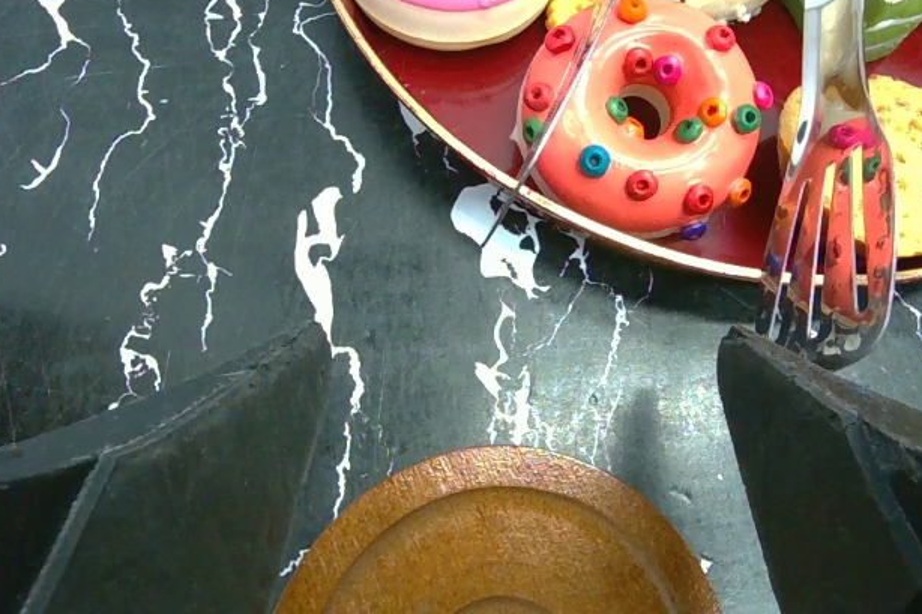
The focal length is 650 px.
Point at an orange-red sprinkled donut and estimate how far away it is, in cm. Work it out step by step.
Location: (640, 174)
Opposite edges: (617, 227), (722, 26)
Span in the image = sqrt((722 - 617)**2 + (227 - 26)**2) = 227 px
Physical span ~ 6.0 cm
Distance = focal length * physical span / span in the image = 650 * 6.0 / 227 = 17.2 cm
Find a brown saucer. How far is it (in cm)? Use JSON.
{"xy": [503, 530], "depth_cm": 15.6}
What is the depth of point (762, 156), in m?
0.20
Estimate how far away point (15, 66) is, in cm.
20.0
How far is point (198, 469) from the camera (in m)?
0.09
